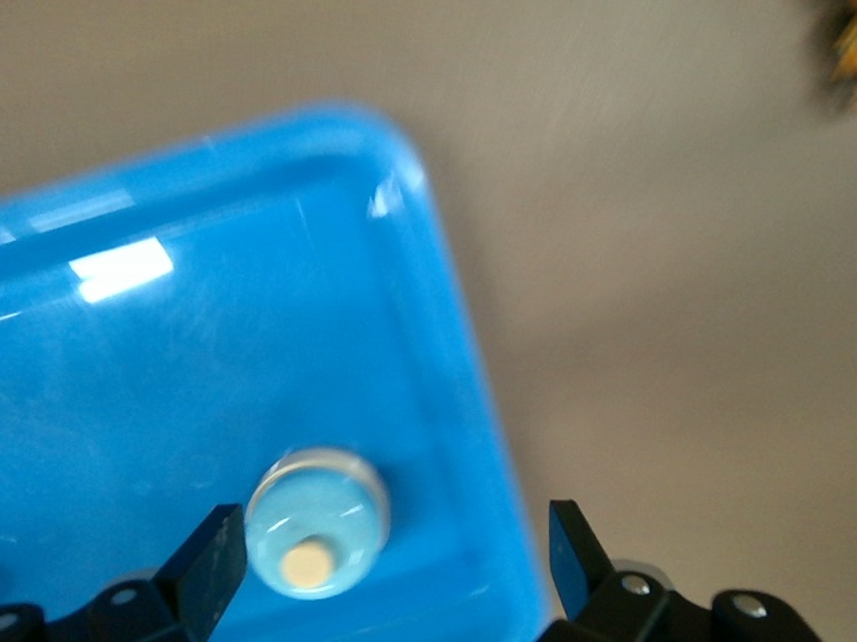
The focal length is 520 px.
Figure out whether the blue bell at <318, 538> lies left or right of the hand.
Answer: From what I can see, left.
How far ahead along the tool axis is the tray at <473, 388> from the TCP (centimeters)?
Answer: Estimated 5.3 centimeters.
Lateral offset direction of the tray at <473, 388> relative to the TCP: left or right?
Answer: Right, I think.
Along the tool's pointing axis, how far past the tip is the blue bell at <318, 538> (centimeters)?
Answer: It's 4.6 centimeters.
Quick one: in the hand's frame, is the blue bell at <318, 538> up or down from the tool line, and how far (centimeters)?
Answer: Move the gripper 3.5 centimeters down.
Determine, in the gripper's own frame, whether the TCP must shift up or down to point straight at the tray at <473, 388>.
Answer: Go up.
